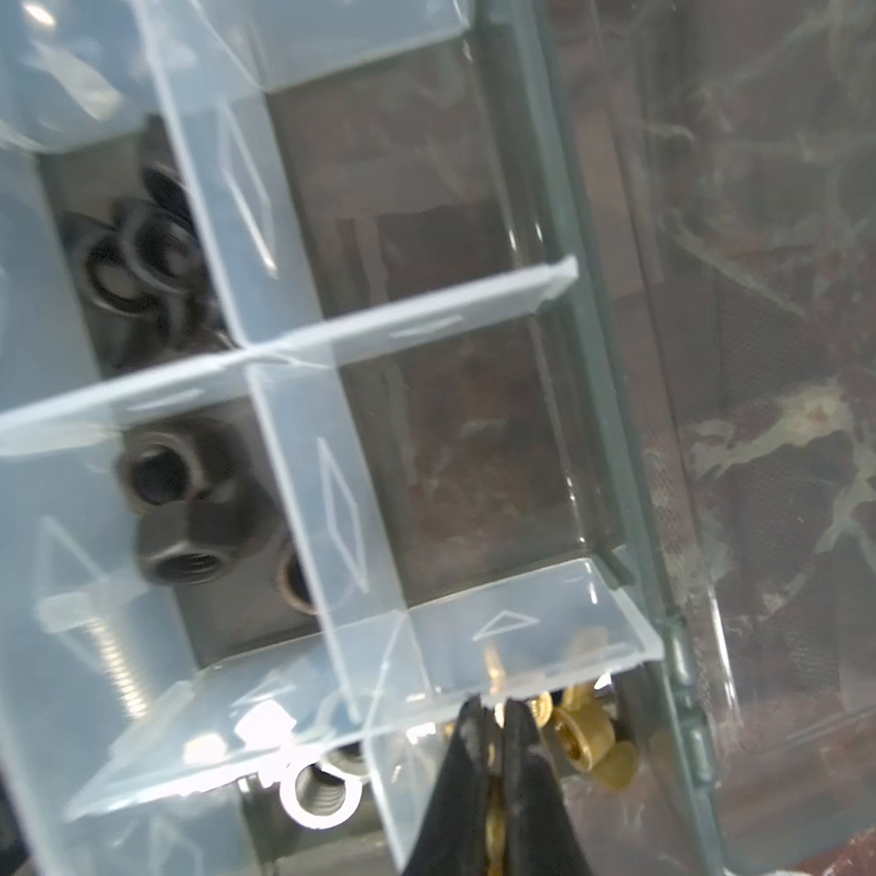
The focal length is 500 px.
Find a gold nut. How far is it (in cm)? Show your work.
Pixel: (582, 725)
Opposite edges: (561, 744), (611, 722)
Span in pixels = sqrt((611 - 561)^2 + (744 - 722)^2) = 55 px
Real span ≈ 1.6 cm
Depth = focal length * real span / span in pixels = 500 * 1.6 / 55 = 14.5 cm
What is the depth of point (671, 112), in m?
0.144
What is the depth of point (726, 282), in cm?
15.0
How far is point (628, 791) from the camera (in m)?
0.166
